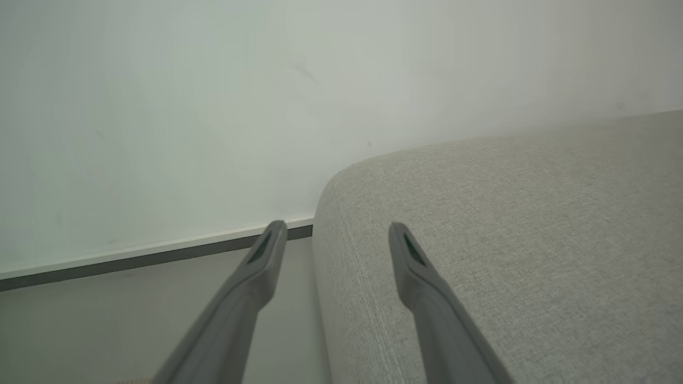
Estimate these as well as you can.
the spot at pixel column 511, row 324 compared to the spot at pixel column 128, row 230, nearer ... the spot at pixel column 511, row 324
deeper of the spot at pixel column 337, row 210 and the spot at pixel column 308, row 311 ... the spot at pixel column 308, row 311
the spot at pixel column 76, row 314 depth (from camera) ... 0.585 m
depth at the spot at pixel column 600, row 144 ... 0.299 m
distance from the spot at pixel column 600, row 144 to the spot at pixel column 337, row 210 ... 0.327 m
line length the spot at pixel column 128, row 230 to the spot at pixel column 511, row 324 ... 0.785 m
the spot at pixel column 547, row 142 z distance from camera ... 0.321 m
